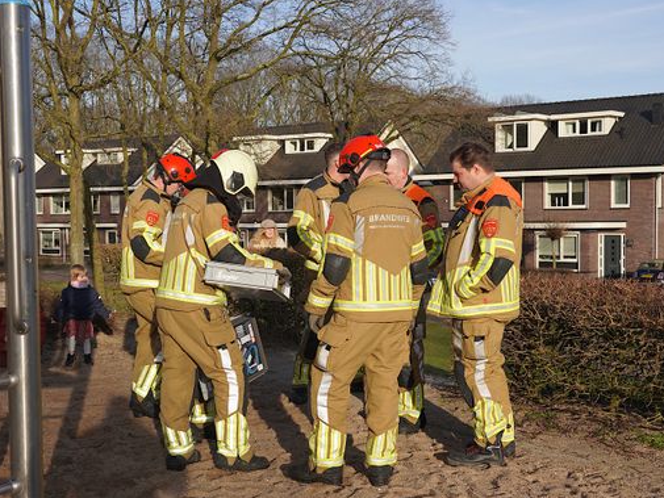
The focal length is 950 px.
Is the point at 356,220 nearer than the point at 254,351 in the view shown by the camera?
Yes

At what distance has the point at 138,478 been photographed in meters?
6.09

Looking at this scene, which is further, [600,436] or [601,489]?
[600,436]

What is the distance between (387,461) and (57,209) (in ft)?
191

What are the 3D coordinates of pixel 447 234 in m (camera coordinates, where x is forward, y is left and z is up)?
(6.86, -0.83, 0.10)

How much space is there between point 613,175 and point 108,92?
23652 mm

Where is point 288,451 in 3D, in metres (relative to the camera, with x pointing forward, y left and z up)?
(6.84, 0.31, -1.46)

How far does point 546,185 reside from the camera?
43.4 metres

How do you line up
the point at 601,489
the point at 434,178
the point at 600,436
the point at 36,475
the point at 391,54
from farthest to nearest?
the point at 434,178 > the point at 391,54 > the point at 600,436 > the point at 601,489 > the point at 36,475

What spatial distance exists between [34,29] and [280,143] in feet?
105

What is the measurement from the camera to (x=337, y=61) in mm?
24449

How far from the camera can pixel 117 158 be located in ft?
158

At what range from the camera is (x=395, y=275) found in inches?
232

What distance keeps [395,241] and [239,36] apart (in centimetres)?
1720

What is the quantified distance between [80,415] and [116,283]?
19.0 metres

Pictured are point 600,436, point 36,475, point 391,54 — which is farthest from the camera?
point 391,54

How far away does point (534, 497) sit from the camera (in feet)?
18.3

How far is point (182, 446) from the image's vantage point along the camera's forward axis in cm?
628

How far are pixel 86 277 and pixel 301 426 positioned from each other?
15.6 feet

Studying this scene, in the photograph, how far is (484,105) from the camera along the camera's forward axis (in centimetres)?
3375

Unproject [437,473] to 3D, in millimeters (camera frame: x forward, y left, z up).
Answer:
(6132, -678, -1449)

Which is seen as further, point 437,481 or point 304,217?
point 304,217

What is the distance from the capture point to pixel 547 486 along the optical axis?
227 inches
